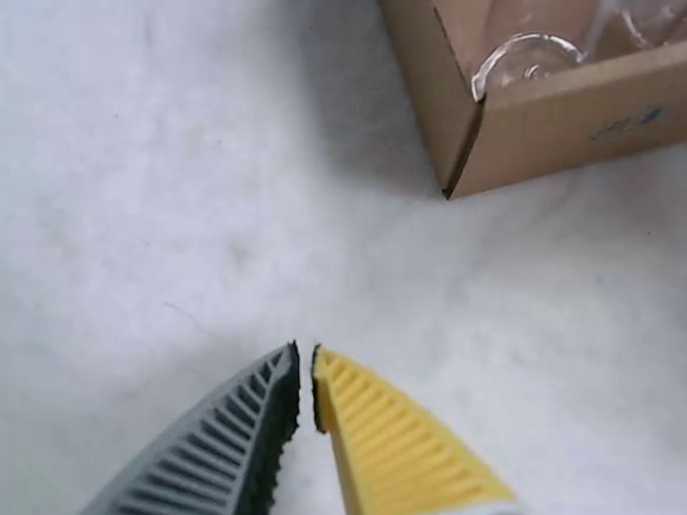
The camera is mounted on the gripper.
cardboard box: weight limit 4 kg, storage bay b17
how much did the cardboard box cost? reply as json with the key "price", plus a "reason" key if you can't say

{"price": null, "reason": "can't tell the price from a photo"}

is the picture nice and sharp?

no, it's rather soft and a bit blurry.

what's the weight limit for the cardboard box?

4 kg

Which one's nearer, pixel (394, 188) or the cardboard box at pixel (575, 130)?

The cardboard box at pixel (575, 130).

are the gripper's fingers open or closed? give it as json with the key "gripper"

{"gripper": "almost fully closed"}

